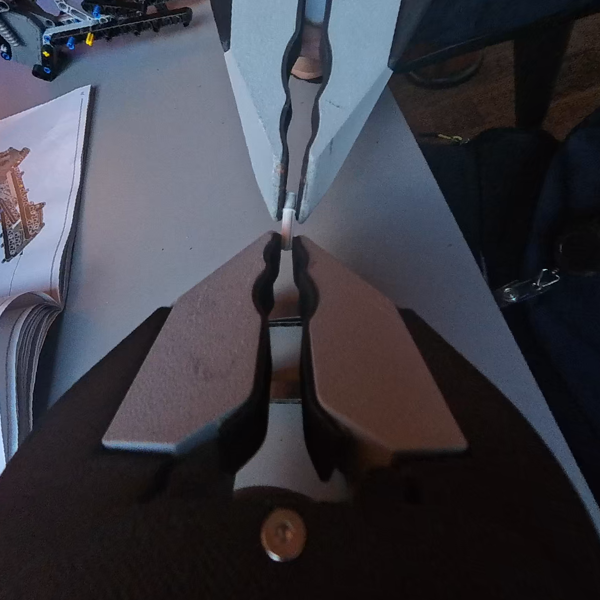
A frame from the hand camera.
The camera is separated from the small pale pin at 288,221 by 0.145 metres.
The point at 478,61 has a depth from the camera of 1.115 metres.
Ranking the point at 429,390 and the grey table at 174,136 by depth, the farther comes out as the grey table at 174,136.
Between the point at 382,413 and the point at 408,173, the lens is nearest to the point at 382,413.
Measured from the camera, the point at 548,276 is 0.241 metres away.
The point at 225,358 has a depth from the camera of 0.082 metres.
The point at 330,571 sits 0.049 metres from the camera.
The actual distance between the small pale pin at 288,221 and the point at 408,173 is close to 0.091 metres.
